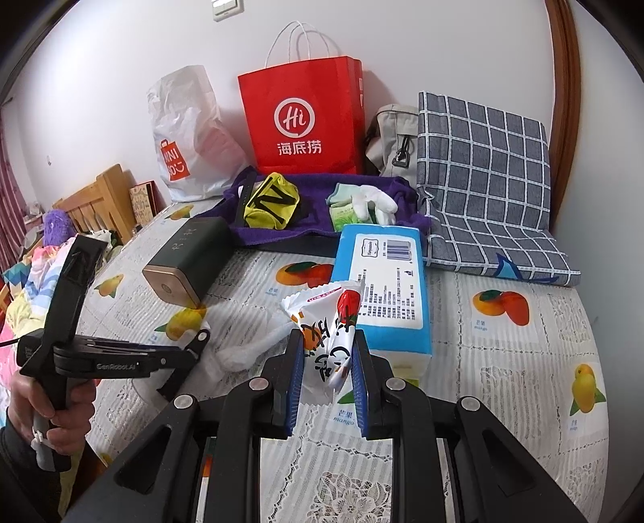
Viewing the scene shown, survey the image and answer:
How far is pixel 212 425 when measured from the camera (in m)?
0.060

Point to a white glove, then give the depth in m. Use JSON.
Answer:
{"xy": [374, 201], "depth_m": 0.334}

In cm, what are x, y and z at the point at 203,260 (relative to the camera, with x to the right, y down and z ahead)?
(-15.8, -1.7, 28.8)

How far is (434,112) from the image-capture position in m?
0.311

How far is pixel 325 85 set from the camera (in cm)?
35.4

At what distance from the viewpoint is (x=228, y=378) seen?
0.215 meters

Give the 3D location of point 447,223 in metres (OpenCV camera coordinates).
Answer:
(0.182, -0.075, 0.338)

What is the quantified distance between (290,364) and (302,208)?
36.3cm

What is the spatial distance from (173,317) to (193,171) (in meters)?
0.339

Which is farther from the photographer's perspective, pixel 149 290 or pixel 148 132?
pixel 148 132

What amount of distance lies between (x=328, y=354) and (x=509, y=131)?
465 mm

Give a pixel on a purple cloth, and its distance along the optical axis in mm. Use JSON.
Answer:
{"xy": [318, 209], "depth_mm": 422}

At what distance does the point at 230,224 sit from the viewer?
422 millimetres

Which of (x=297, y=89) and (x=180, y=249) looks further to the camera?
(x=297, y=89)

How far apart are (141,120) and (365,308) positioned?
0.973 m

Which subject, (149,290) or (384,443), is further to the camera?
(149,290)

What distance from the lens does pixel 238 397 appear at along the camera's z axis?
0.066m

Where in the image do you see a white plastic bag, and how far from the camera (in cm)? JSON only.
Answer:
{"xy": [189, 137], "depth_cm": 39.4}

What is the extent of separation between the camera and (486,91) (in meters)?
0.349

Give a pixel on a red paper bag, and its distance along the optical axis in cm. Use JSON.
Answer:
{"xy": [302, 117], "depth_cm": 40.6}

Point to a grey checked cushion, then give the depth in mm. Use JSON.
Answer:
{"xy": [483, 177], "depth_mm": 328}

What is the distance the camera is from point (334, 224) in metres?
0.347
